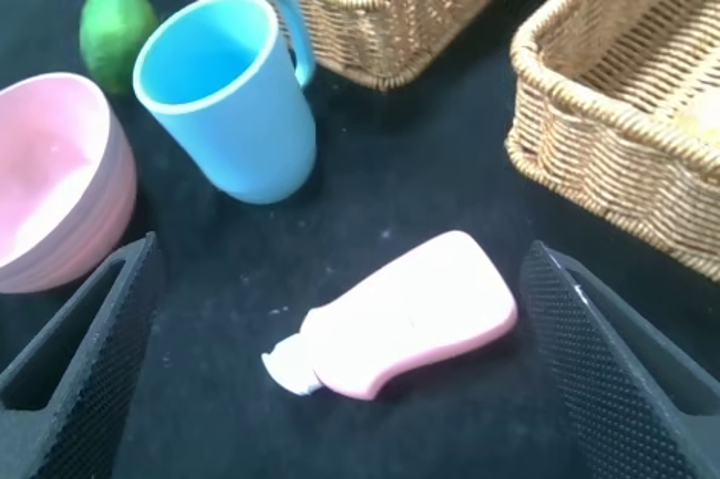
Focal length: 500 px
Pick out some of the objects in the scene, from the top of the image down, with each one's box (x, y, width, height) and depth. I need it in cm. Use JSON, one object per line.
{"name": "blue mug", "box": [133, 0, 183, 204], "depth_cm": 29.1}
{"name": "green fruit", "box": [80, 0, 78, 95], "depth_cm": 36.2}
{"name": "wicker basket", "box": [299, 0, 191, 90], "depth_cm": 29.5}
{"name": "pink bottle", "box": [262, 231, 256, 168], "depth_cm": 22.2}

